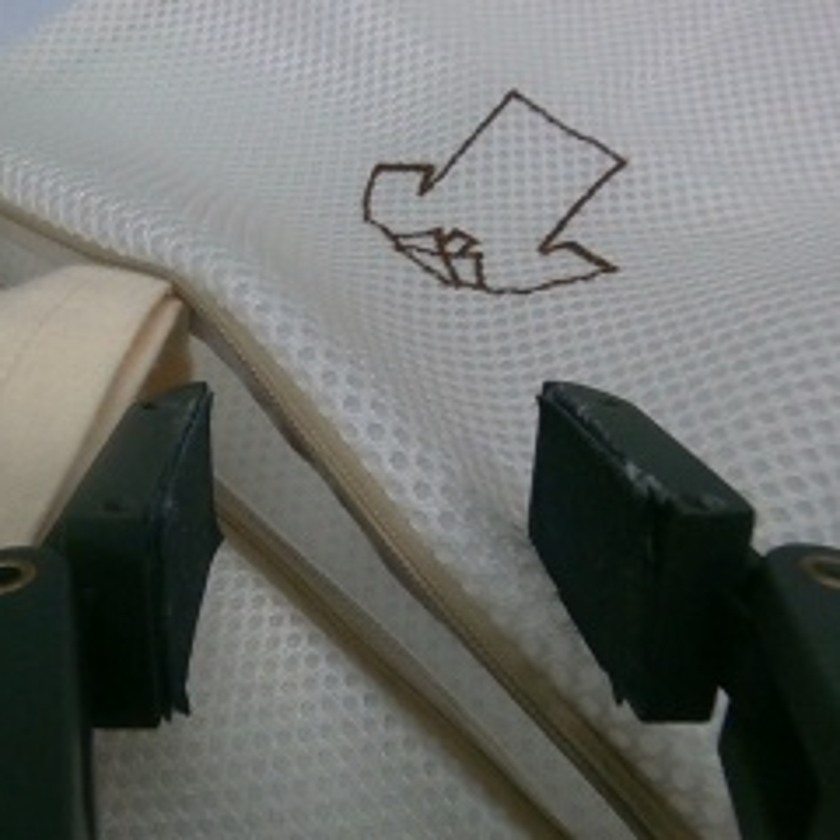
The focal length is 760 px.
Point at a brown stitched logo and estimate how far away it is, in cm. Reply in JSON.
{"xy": [526, 166], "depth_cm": 18.8}
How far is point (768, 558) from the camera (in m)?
0.071
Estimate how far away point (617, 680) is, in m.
0.083
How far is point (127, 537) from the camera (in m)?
0.071
